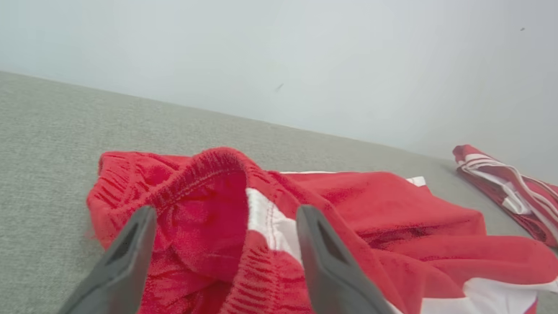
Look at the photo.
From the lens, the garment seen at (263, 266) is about 12 cm away.
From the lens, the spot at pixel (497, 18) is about 65 cm away.
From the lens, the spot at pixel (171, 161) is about 21 cm away.
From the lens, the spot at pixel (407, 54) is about 63 cm away.
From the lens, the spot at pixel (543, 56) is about 72 cm away.
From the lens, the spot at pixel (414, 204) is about 26 cm away.
